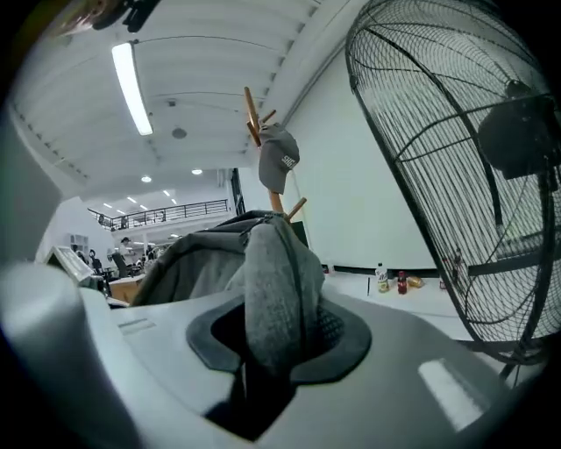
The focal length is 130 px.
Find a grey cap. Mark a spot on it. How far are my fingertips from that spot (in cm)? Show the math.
Where the fingertips would meet: pixel (274, 284), depth ≈ 10.7 cm
Grey cap: pixel (279, 148), depth ≈ 37.0 cm
Ahead = object depth - fingertip depth = 37.0 - 10.7 = 26.3 cm
Right of the fingertips ≈ -0.3 cm
Down from the fingertips ≈ -27.5 cm
Distance = sqrt(ahead^2 + right^2 + down^2) = sqrt(26.3^2 + (-0.3)^2 + (-27.5)^2) = 38.1 cm
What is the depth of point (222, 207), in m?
6.336
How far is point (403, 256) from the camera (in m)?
0.764
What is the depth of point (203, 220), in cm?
601.9
